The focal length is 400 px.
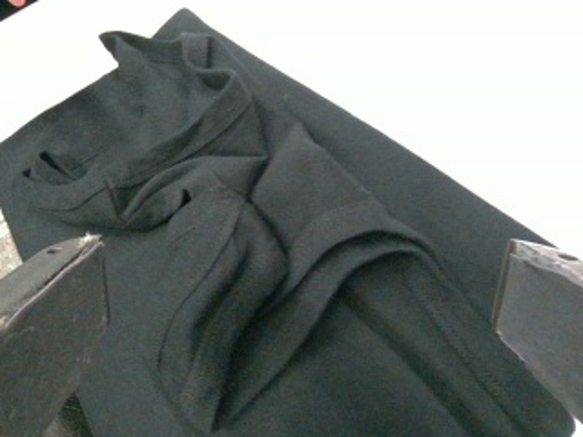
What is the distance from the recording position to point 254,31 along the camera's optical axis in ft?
1.071

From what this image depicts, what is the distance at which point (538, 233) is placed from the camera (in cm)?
19.2

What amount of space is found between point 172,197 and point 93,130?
0.126 metres

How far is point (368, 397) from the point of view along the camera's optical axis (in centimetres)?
16.5

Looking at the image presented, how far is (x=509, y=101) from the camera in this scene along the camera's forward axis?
237 mm

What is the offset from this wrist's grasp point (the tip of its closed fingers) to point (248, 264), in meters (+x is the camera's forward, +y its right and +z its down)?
(0.059, -0.019, 0.014)

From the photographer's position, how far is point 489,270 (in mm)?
181

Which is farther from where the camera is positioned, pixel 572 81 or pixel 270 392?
pixel 572 81

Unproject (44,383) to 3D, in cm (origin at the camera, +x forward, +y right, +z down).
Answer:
(5.9, -3.9, 2.6)

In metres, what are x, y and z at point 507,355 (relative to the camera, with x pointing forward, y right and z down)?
(0.162, 0.084, 0.054)

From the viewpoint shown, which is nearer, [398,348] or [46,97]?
[398,348]

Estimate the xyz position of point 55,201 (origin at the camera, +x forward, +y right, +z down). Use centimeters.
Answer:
(23.1, -14.5, -1.1)

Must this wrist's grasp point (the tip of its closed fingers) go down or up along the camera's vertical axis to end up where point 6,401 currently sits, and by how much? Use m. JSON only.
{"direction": "down", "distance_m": 0.018}

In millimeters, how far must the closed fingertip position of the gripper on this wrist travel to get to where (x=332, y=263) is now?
62

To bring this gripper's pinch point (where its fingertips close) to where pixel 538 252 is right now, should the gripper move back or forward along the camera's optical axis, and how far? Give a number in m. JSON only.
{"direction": "back", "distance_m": 0.027}

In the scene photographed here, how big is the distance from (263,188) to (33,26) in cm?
39.6

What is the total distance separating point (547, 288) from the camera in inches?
3.15

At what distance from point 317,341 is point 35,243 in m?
0.193

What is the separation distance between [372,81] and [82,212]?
0.661 feet

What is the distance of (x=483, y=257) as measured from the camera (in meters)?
0.184

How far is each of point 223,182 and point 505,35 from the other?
0.701 ft

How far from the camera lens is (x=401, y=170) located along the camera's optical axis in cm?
21.7

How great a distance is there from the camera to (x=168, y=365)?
0.523ft

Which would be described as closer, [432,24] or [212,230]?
[212,230]

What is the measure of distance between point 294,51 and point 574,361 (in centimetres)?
27.6

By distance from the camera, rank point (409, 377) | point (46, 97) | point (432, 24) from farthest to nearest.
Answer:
point (46, 97) > point (432, 24) > point (409, 377)

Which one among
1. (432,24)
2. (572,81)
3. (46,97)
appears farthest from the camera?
(46,97)
